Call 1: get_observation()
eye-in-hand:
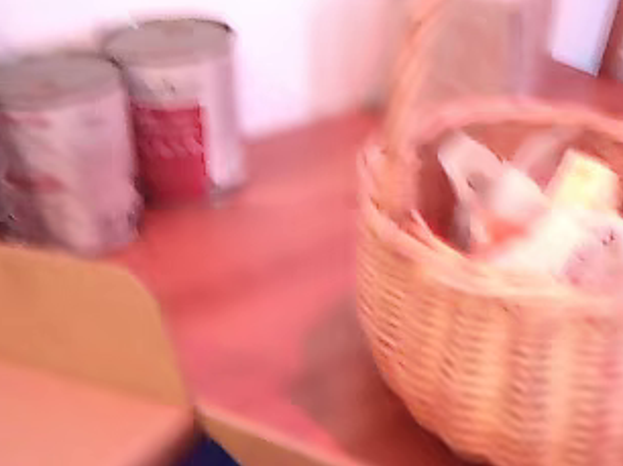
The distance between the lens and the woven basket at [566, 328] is 0.384 m.
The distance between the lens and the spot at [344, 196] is 0.735 m.
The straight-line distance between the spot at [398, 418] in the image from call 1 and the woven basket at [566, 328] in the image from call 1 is 0.140 m.
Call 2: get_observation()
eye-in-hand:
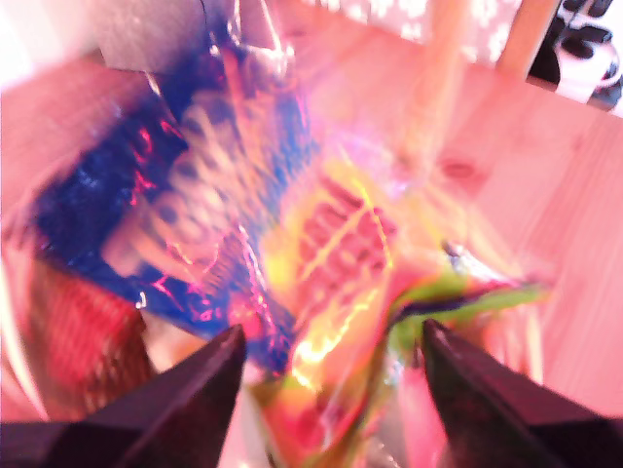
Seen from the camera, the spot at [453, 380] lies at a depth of 0.107 m.
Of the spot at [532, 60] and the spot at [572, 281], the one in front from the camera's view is the spot at [572, 281].
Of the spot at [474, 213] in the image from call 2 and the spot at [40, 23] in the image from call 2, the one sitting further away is the spot at [40, 23] in the image from call 2.
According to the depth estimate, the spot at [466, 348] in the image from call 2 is 0.109 m from the camera.
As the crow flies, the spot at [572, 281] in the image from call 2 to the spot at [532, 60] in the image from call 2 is 0.279 m.
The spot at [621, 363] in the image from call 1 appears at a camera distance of 0.390 m.
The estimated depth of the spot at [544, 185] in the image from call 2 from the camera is 0.386 m.
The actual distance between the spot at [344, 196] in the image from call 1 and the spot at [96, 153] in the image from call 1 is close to 0.202 m.
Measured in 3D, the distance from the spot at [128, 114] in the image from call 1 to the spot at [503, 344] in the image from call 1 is 0.369 m.
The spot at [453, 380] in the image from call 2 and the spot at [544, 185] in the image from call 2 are 0.334 m apart.
